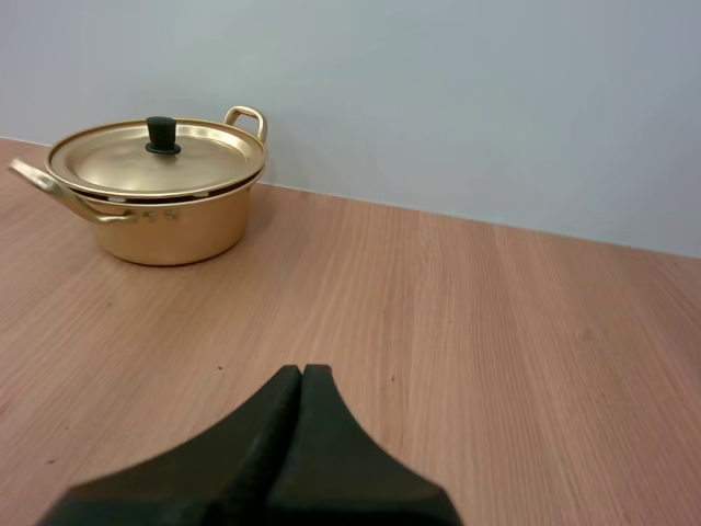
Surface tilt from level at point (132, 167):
4°
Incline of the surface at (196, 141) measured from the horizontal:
4°
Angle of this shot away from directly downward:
55°
